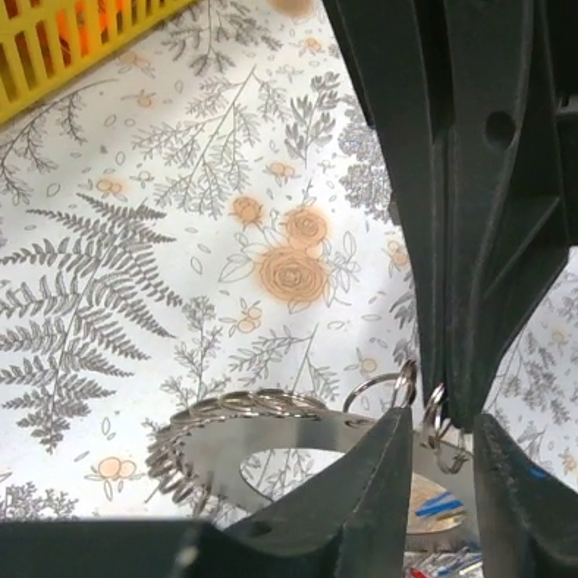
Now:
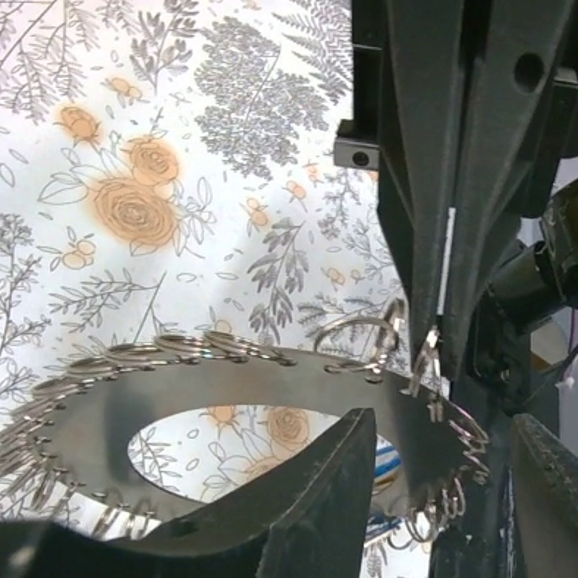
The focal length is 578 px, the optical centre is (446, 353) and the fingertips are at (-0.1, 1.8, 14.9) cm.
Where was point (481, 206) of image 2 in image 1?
[469, 268]
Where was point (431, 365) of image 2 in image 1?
[436, 419]
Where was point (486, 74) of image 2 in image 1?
[459, 141]
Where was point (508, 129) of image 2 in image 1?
[487, 190]
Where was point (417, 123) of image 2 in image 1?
[410, 199]
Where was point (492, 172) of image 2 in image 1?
[476, 234]
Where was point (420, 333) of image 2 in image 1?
[428, 391]
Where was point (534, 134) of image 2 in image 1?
[550, 172]
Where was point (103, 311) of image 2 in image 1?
[269, 365]
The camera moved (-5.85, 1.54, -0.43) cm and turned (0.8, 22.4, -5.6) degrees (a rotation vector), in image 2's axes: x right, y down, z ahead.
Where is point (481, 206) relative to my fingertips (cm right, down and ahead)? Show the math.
Match in image 1: (469, 268)
Lens distortion: small
With the camera's turn undone = (469, 268) rotated by (-0.8, -22.4, 5.6) degrees = (243, 263)
Disparity in x = 243 - 481 = -238 px
Pixels from centre = 243 - 446 = -203 px
Depth = (focal length * move right - pixels from centre * move ahead) / disparity = (578 * (-5.85) - (-203) * (-0.43)) / (-238) = (-3381.3 - 87.29) / (-238) = -3468.59 / (-238) = 14.6 cm
Right of the camera = (x - centre x) * depth / focal length = (481 - 446) * 14.6 / 578 = 0.9 cm
Down from the camera = (y - centre y) * depth / focal length = (206 - 353) * 14.6 / 578 = -3.7 cm
Offset = (right, down, depth) - fingertips = (0.9, -3.7, 14.6) - (-0.1, 1.8, 14.9) = (1.0, -5.5, -0.3) cm
Between the fingers? no
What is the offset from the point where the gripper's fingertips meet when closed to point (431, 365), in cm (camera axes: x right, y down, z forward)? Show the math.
Match in image 1: (436, 419)
Lens distortion: small
With the camera's turn undone = (436, 419) rotated by (-0.8, -22.4, 5.6) degrees = (188, 420)
Disparity in x = 188 - 431 = -243 px
Pixels from centre = 188 - 446 = -258 px
Depth = (focal length * move right - pixels from centre * move ahead) / disparity = (578 * (-5.85) - (-258) * (-0.43)) / (-243) = (-3381.3 - 110.94) / (-243) = -3492.24 / (-243) = 14.4 cm
Right of the camera = (x - centre x) * depth / focal length = (431 - 446) * 14.4 / 578 = -0.4 cm
Down from the camera = (y - centre y) * depth / focal length = (365 - 353) * 14.4 / 578 = 0.3 cm
Offset = (right, down, depth) - fingertips = (-0.4, 0.3, 14.4) - (-0.1, 1.8, 14.9) = (-0.3, -1.5, -0.5) cm
Between the fingers? maybe
